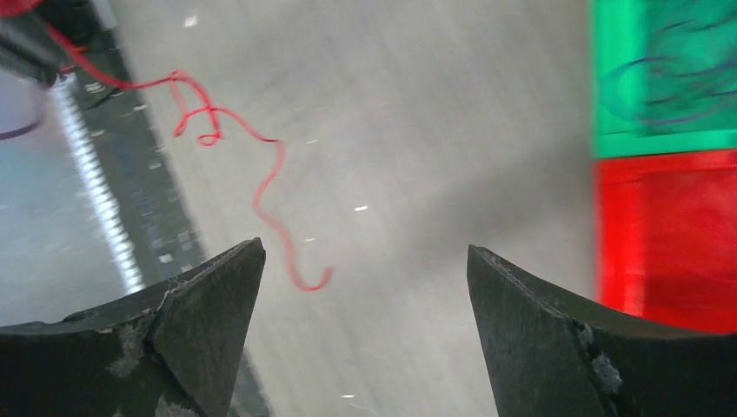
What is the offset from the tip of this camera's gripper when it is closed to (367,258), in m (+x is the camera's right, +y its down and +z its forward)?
(0.000, 0.029, 0.202)

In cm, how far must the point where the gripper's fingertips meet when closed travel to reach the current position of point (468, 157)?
19.6

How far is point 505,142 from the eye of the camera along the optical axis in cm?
30.4

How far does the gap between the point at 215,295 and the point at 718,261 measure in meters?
0.33

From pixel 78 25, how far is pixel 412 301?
49.0 centimetres

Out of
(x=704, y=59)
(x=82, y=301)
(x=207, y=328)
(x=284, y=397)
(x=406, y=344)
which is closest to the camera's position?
(x=207, y=328)

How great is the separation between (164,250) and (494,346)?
421 mm

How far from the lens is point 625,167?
237 mm

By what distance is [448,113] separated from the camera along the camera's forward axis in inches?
12.50

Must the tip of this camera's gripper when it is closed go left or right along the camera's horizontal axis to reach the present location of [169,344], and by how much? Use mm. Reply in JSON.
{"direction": "left", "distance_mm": 41}

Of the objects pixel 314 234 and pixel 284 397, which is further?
pixel 284 397

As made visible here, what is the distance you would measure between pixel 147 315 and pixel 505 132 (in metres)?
0.29

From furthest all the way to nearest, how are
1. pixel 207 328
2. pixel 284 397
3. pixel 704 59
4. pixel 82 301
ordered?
pixel 82 301 → pixel 284 397 → pixel 704 59 → pixel 207 328

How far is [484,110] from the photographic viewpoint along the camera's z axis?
308 mm

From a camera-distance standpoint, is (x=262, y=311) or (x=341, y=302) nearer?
(x=341, y=302)

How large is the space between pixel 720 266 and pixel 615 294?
0.271 feet

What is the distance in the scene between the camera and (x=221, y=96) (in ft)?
1.29

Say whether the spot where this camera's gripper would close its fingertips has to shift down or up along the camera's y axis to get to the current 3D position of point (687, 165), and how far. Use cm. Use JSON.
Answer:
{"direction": "up", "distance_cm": 4.1}

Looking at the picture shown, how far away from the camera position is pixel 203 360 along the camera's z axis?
0.327ft

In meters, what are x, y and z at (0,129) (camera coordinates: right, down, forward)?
(-0.512, -0.112, 0.516)

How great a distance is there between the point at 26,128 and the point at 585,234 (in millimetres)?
673

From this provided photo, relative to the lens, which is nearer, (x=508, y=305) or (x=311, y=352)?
(x=508, y=305)

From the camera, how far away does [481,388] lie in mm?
325

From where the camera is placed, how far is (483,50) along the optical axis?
0.30 m

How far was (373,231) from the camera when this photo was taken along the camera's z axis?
0.35 meters

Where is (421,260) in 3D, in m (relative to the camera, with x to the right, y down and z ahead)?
(0.045, 0.045, 0.335)

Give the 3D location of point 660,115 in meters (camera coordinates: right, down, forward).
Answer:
(0.207, -0.067, 0.265)
